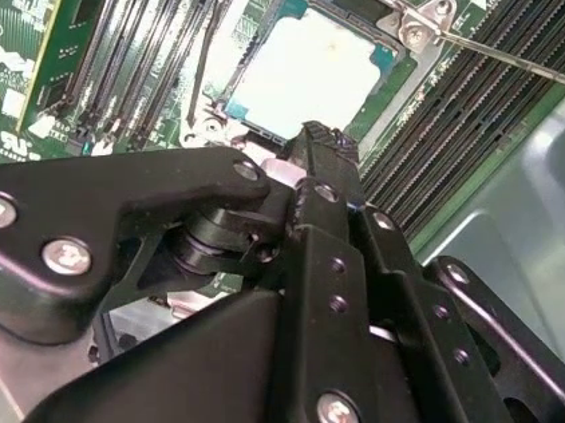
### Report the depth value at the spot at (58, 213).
approximately 74 mm

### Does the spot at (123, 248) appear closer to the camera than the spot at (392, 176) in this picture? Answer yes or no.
yes

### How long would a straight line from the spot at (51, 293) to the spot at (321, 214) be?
approximately 61 mm

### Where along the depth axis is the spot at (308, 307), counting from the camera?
approximately 78 mm

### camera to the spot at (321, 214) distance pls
approximately 113 mm

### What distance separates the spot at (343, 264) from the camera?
approximately 94 mm

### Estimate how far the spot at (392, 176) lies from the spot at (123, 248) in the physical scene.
approximately 151 mm

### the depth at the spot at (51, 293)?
approximately 64 mm

